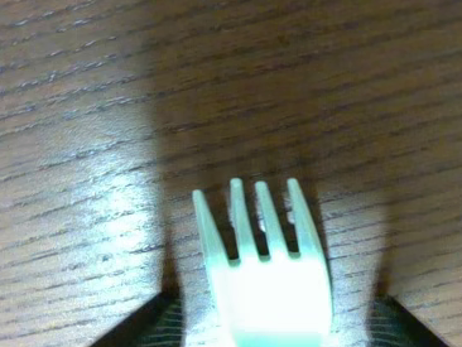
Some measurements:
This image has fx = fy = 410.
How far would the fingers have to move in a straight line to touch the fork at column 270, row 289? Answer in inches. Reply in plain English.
The distance from the fingertips to the fork at column 270, row 289 is 0.4 inches.
